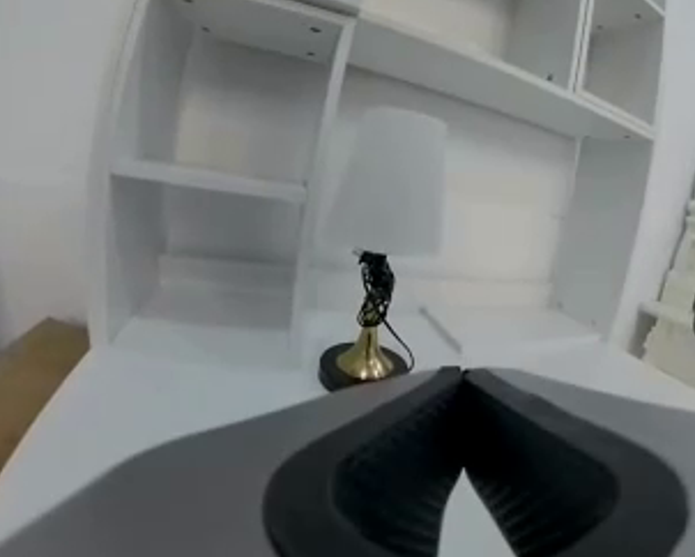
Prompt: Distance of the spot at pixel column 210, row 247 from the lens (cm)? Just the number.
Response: 70.9

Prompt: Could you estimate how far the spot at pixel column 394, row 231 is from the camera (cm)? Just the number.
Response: 41.3

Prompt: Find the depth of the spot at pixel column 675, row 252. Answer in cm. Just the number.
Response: 96.4

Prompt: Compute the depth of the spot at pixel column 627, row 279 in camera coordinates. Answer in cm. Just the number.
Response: 62.4

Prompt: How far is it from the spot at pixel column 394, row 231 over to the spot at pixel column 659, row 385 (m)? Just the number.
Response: 0.619

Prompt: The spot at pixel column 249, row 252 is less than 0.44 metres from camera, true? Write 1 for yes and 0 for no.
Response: 0

